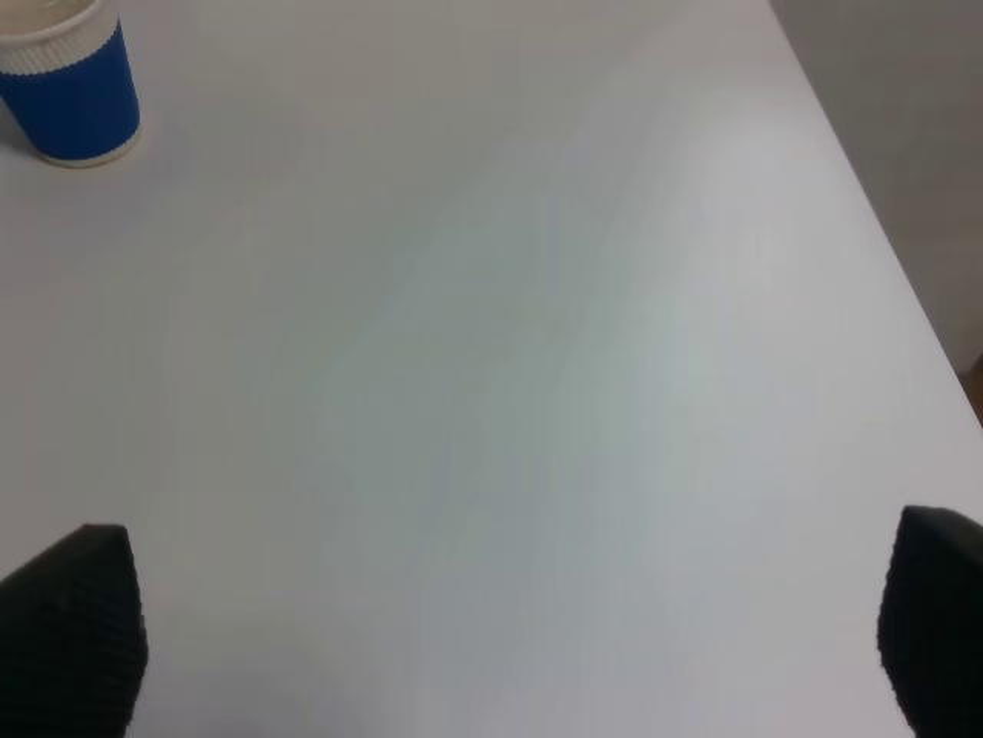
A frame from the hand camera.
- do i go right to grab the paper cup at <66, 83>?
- Nope
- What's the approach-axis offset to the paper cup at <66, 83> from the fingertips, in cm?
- About 38.4 cm
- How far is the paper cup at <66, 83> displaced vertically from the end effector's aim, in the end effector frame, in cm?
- Up 3.0 cm
